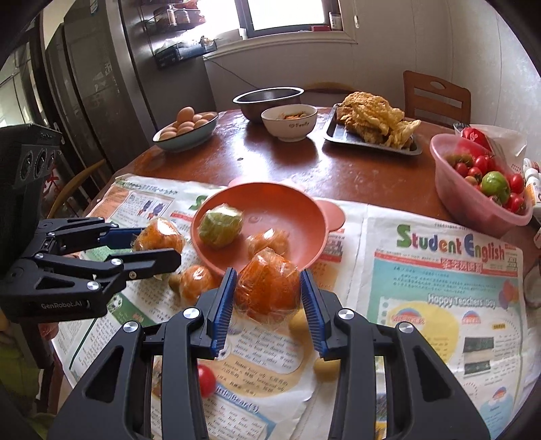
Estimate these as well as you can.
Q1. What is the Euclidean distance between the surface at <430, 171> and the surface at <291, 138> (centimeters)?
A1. 27.8 cm

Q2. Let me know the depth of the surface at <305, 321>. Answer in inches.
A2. 5.7 in

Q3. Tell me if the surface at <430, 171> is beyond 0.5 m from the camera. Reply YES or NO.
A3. NO

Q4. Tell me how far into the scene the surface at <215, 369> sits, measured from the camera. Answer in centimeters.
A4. 14.3 cm

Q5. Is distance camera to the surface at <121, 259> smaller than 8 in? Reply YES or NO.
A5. YES

